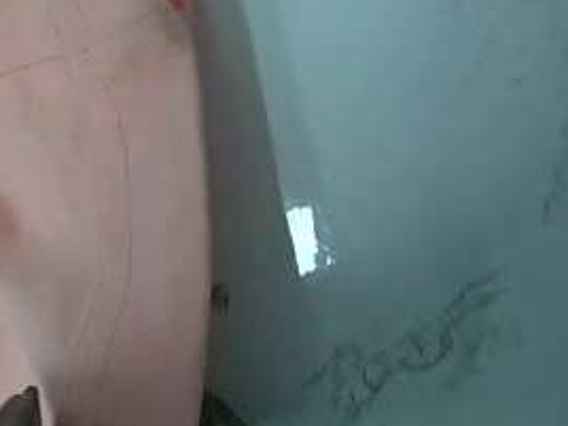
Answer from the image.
<question>What depth does the camera see the spot at pixel <365, 363> at?
Options: 0.137 m | 0.091 m | 0.061 m | 0.040 m</question>
<answer>0.137 m</answer>
<question>Estimate the camera's range to the spot at pixel <297, 350>.
Options: 0.675 m | 0.141 m | 0.400 m | 0.238 m</question>
<answer>0.141 m</answer>
<question>Where along the depth axis is the spot at pixel <289, 257>, counting from the camera?
Options: 0.073 m | 0.140 m | 0.038 m</question>
<answer>0.140 m</answer>
<question>Now find how far the spot at pixel <365, 363> is from the spot at pixel <289, 257>.
Options: 0.036 m | 0.061 m | 0.103 m | 0.021 m</question>
<answer>0.021 m</answer>
<question>Please give distance of the spot at pixel <528, 234> from the spot at pixel <297, 350>.
Options: 0.018 m | 0.195 m | 0.089 m | 0.040 m</question>
<answer>0.040 m</answer>
<question>distance camera the spot at pixel <549, 357>
Options: 0.244 m | 0.034 m | 0.066 m | 0.127 m</question>
<answer>0.127 m</answer>
<question>From the camera, how far is the spot at pixel <528, 234>?
Options: 0.063 m | 0.126 m</question>
<answer>0.126 m</answer>
